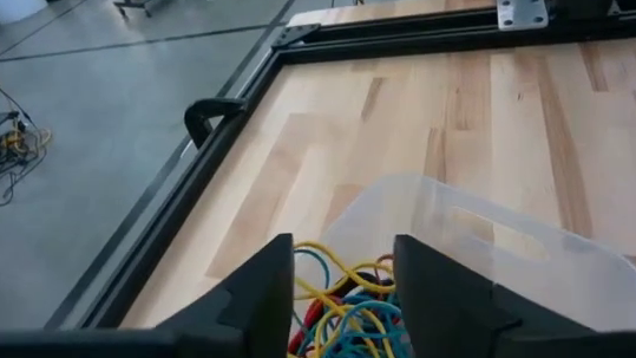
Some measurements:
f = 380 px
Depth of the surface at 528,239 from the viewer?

0.27 m.

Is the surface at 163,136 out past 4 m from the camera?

No.

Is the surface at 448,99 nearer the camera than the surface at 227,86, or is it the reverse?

The surface at 448,99.

